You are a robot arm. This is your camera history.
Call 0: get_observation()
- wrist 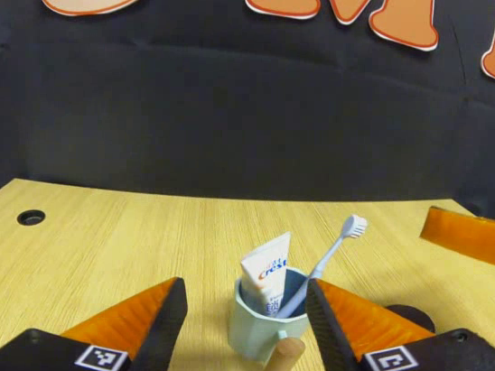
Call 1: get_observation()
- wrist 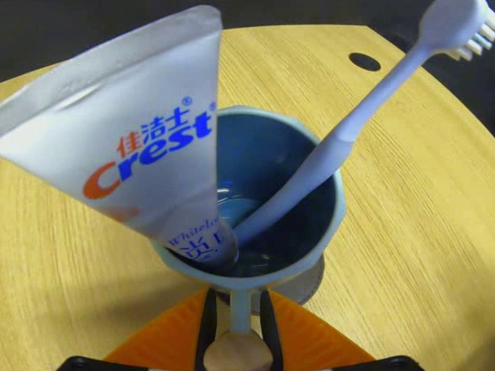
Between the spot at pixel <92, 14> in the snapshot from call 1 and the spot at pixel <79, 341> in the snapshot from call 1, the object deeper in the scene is the spot at pixel <92, 14> in the snapshot from call 1.
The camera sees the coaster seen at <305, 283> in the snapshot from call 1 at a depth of 20 cm.
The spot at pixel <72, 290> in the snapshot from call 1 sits 18 cm from the camera.
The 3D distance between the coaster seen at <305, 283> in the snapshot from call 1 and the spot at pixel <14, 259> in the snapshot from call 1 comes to 24 cm.
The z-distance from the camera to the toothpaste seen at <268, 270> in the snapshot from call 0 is 20 cm.
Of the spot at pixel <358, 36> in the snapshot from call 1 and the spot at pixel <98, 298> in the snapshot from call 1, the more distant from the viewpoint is the spot at pixel <358, 36> in the snapshot from call 1.
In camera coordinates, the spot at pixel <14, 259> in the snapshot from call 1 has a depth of 18 cm.
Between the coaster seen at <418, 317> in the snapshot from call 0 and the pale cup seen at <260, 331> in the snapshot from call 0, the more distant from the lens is the coaster.
